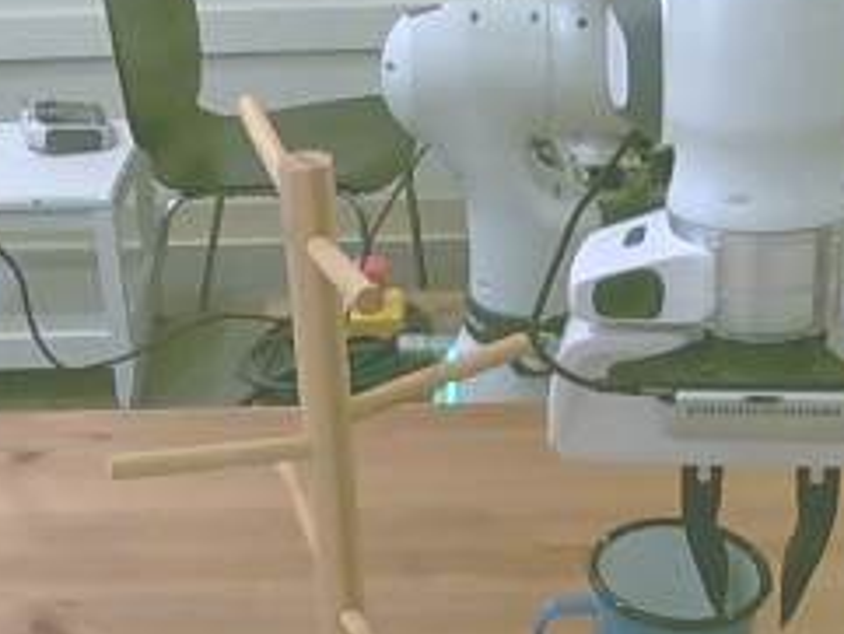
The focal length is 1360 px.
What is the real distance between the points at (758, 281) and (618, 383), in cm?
9.1
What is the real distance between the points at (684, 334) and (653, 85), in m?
0.109
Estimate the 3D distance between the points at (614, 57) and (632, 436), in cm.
17.4
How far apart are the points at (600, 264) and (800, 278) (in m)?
0.089
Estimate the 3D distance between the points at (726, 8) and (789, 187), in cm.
7.6
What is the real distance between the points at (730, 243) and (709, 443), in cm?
11.0
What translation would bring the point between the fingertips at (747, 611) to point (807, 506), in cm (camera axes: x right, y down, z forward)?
1.3, -5.4, -5.2
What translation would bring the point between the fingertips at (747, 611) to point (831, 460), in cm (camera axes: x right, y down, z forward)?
1.7, -7.5, -7.4
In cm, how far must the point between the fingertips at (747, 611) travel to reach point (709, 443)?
11.2
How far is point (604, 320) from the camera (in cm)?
60.8
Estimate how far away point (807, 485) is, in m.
0.647
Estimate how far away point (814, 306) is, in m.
0.573
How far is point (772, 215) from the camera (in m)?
0.554
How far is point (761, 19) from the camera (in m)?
0.518
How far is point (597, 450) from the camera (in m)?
0.659
